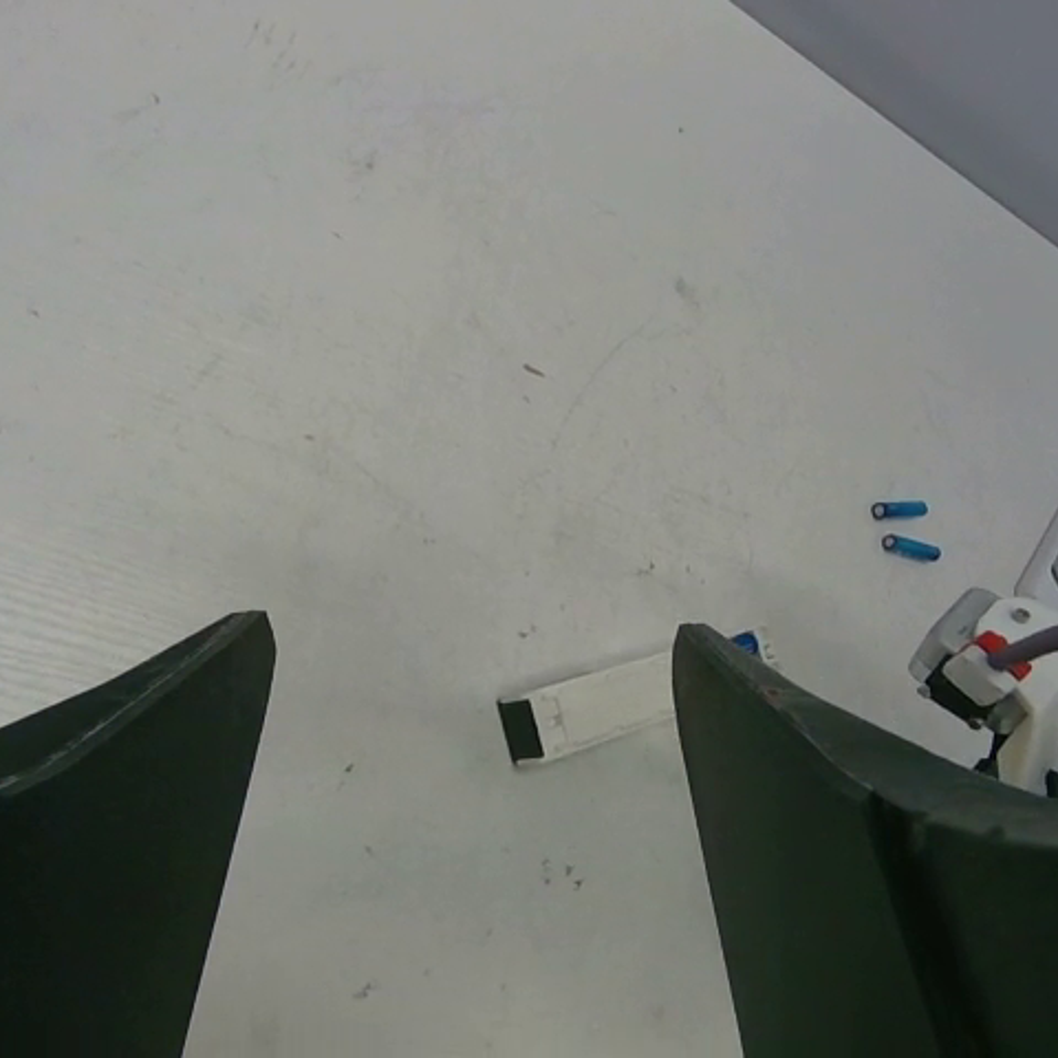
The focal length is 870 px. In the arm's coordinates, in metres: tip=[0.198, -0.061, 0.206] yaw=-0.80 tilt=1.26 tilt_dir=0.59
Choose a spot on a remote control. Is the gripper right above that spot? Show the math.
Remote control: pixel (602, 706)
Spot straight below the gripper: (216, 734)
Gap right in the image ≈ 0.155 m
Gap up in the image ≈ 0.021 m
Image right, in the arm's axes = (cos(yaw), sin(yaw)) = (cos(-0.80), sin(-0.80)) = (0.697, -0.717)
Image up, in the arm's axes = (-sin(yaw), cos(yaw)) = (0.717, 0.697)
Move = gap right × image right + gap up × image up = 0.155 × (0.697, -0.717) + 0.021 × (0.717, 0.697) = (0.123, -0.096) m
New position = tip + move = (0.198, -0.061) + (0.123, -0.096) = (0.321, -0.157) m
Distance to move = √(0.123² + (-0.096)²) = 0.156 m
Lined up (within 0.02 m)? 0.156 ≥ 0.02, so no
